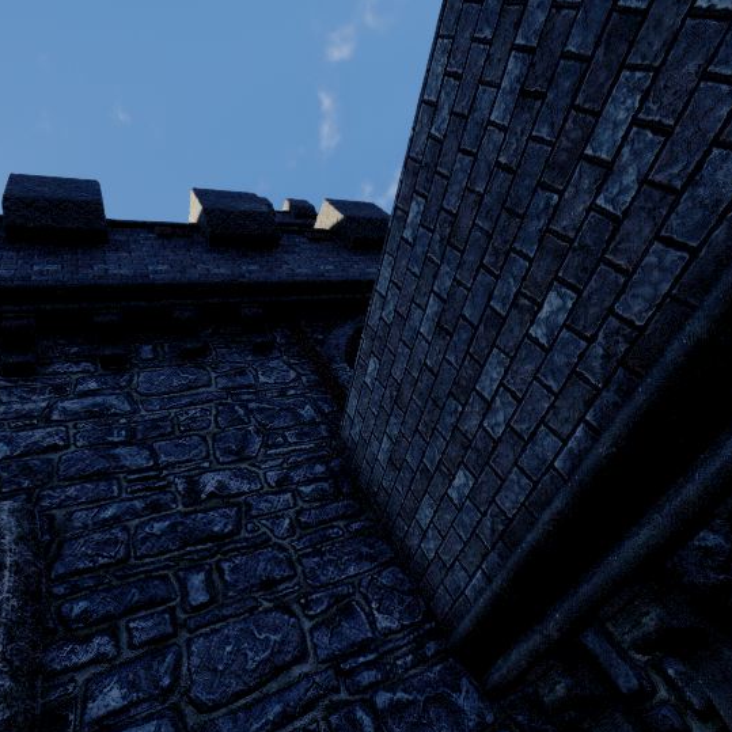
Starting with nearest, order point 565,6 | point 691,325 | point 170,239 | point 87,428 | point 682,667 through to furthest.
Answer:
1. point 691,325
2. point 565,6
3. point 682,667
4. point 87,428
5. point 170,239

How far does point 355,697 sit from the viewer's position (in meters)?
3.22

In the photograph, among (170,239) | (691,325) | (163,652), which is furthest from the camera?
(170,239)

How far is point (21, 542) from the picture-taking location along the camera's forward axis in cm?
348

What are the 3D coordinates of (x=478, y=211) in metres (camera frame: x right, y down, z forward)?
(0.73, -1.00, 2.90)

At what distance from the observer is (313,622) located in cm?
360

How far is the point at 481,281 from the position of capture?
294cm

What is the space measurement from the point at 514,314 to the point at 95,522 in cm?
402

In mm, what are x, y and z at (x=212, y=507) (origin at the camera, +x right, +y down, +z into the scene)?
(-1551, 1434, 4303)

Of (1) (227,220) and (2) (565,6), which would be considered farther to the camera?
(1) (227,220)

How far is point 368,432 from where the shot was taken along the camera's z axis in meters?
4.53

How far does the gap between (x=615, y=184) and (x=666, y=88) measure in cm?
38

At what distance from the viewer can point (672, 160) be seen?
1911 mm

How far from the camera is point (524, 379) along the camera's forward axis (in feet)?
8.84

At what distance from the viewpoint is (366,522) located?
455 centimetres

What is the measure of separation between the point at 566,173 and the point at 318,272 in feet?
20.8

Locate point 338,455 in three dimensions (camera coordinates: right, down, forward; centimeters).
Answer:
(-33, 110, 525)

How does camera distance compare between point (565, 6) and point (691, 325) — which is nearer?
point (691, 325)

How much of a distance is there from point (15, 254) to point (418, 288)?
647 centimetres

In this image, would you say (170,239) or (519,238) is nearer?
(519,238)

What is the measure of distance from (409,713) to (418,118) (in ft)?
14.8

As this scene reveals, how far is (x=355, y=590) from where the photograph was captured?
12.8ft

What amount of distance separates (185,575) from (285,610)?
0.94 meters
